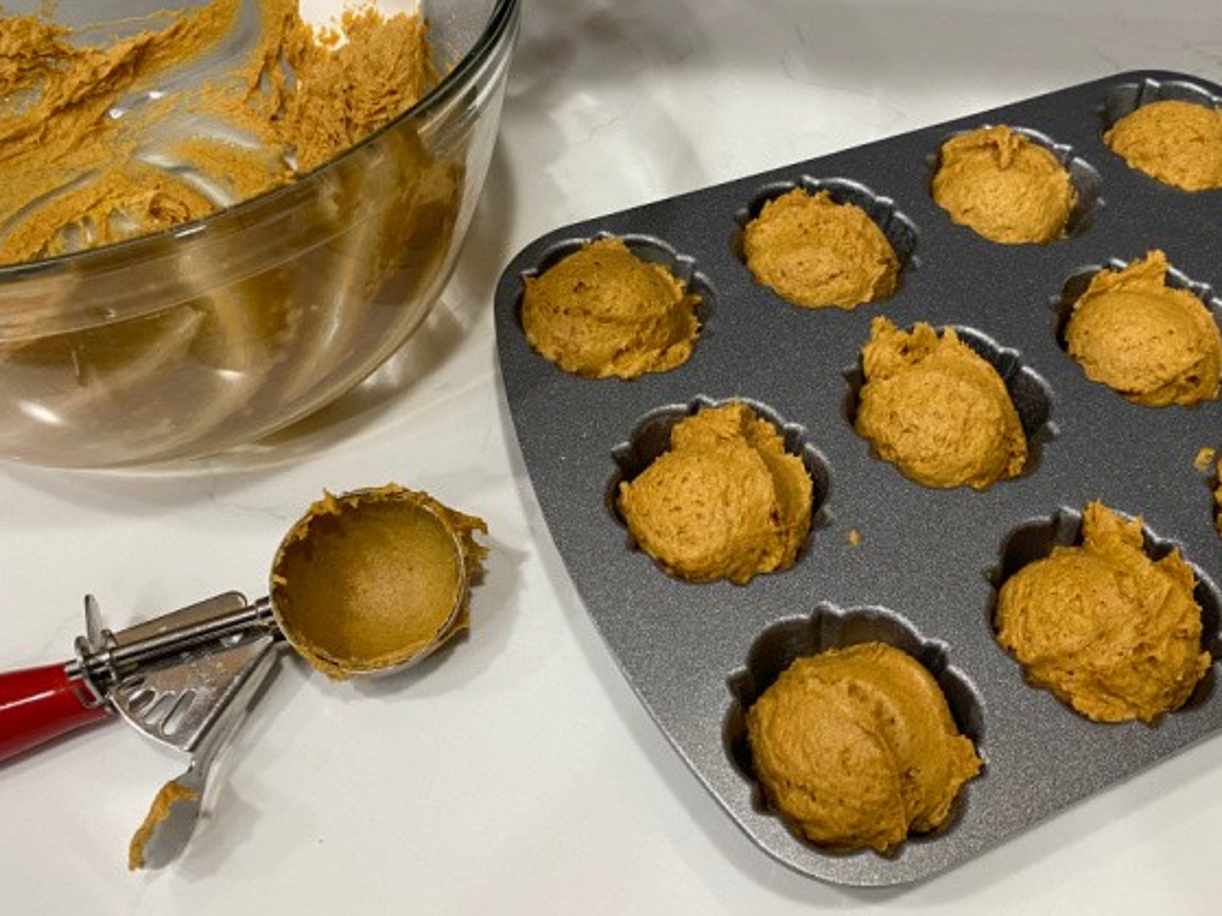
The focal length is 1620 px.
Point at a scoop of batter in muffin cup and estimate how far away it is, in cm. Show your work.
Position in the image: (853, 731)
Edges: (750, 650), (958, 812)
Size in pixels = sqrt((958 - 750)^2 + (812 - 650)^2) = 264 px
True size: about 6.6 cm
Depth = focal length * true size / size in pixels = 1620 * 6.6 / 264 = 40.5 cm
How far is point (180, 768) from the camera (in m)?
0.42
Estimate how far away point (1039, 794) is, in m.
0.40
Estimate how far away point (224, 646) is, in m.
0.42
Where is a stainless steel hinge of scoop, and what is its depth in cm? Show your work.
Position in the image: (180, 667)
Edges: (71, 672), (276, 652)
Size in pixels = sqrt((276 - 71)^2 + (672 - 652)^2) = 206 px
True size: about 5.2 cm
Depth = focal length * true size / size in pixels = 1620 * 5.2 / 206 = 40.9 cm
